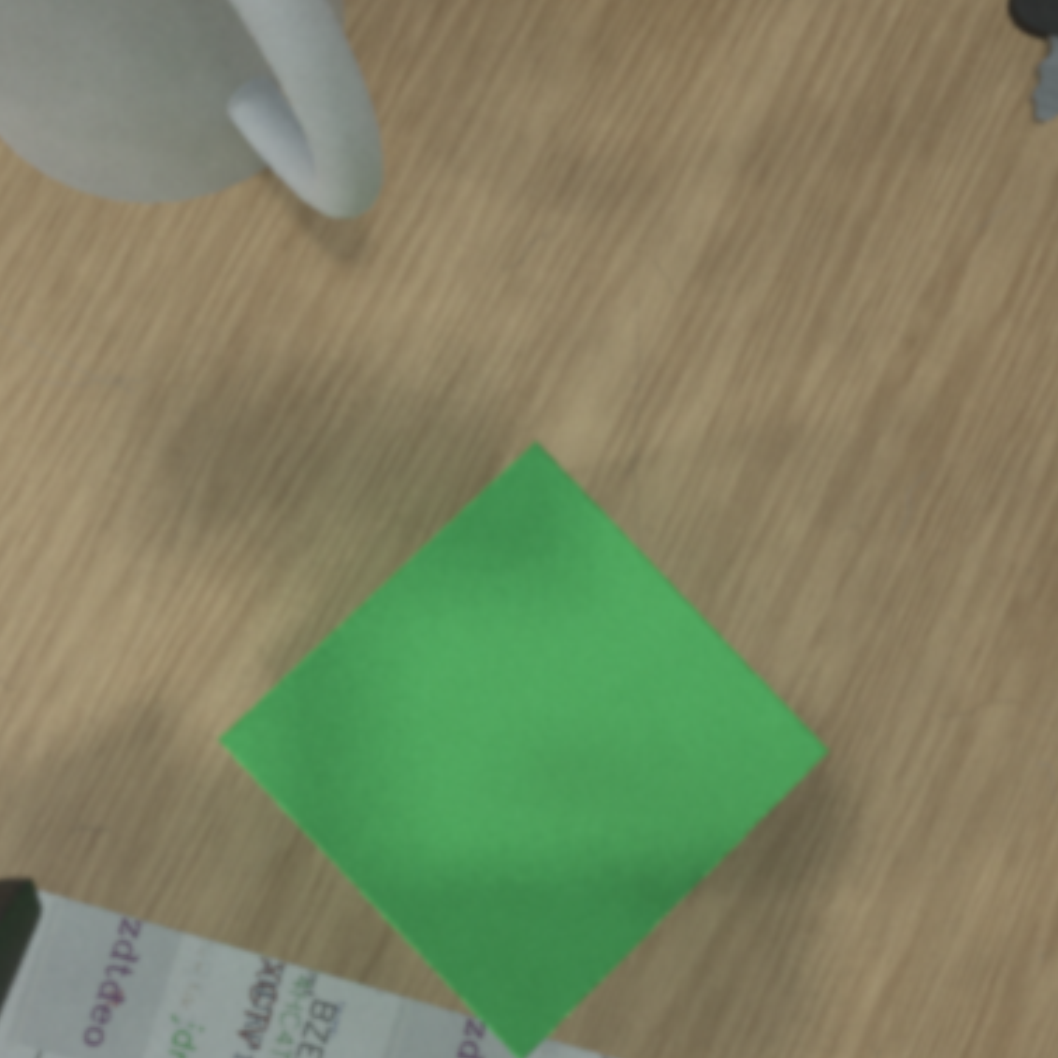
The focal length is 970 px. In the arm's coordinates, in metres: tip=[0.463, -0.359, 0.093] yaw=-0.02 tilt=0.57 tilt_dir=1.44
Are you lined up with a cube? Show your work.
Cube: at (526, 750)
Where the gripper would land: (527, 810)
Error right in the picture ≈ 0.000 m
Error up in the picture ≈ 0.009 m
Picture right, in the arm's axes = (cos(yaw), sin(yaw)) = (cos(-0.02), sin(-0.02)) = (1.000, -0.020)
Picture up, in the arm's axes = (-sin(yaw), cos(yaw)) = (0.020, 1.000)
Move = error right * picture right + error up * picture up = 0.000 * (1.000, -0.020) + 0.009 * (0.020, 1.000) = (0.000, 0.009) m
Target = tip + move = (0.463, -0.359) + (0.000, 0.009) = (0.463, -0.350) m
Distance to move = sqrt(0.000^2 + 0.009^2) = 0.009 m
Lined up (within 0.02 m)? 0.009 < 0.02, so yes
